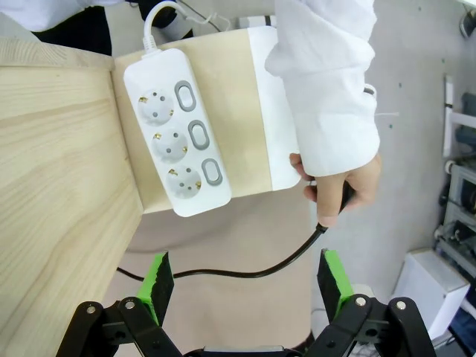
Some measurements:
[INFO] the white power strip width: 0.07 m
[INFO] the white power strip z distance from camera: 0.25 m
